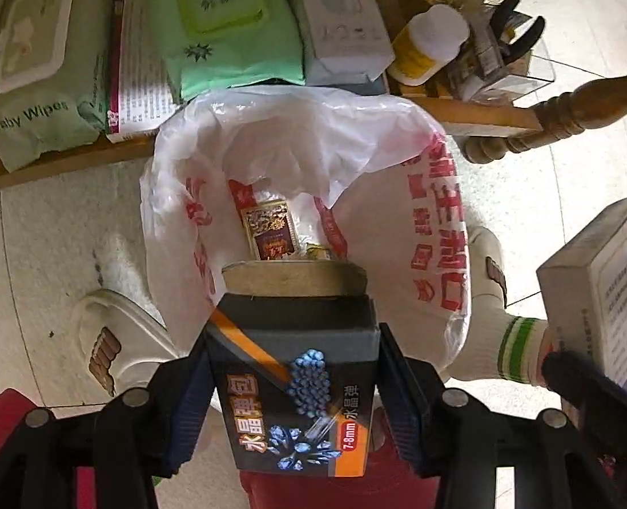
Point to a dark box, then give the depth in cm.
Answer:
(299, 400), 10.1 cm

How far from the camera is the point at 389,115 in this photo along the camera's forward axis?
252 millimetres

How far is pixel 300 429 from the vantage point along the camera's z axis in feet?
0.344

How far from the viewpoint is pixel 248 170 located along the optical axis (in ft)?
1.093

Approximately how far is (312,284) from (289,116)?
16.0cm

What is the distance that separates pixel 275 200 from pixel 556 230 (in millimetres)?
573

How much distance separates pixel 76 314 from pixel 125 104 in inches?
11.59

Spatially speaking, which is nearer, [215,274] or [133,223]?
[215,274]

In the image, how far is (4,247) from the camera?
362mm

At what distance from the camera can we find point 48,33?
158mm

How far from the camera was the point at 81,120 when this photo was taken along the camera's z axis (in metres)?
0.197

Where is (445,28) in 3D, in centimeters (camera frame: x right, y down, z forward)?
(10.8, -17.8, 22.3)

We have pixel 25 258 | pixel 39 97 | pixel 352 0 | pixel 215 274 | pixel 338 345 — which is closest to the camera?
pixel 338 345

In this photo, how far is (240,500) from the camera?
0.463m

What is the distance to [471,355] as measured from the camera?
396mm

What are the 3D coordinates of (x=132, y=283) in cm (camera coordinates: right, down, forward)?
(-23.5, 4.0, 41.3)

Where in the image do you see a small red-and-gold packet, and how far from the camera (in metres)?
(268, 229), 0.410 metres

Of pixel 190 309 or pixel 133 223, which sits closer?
pixel 190 309

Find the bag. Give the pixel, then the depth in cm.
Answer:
[418,178], 30.0 cm

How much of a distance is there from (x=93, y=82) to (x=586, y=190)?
35.34 inches
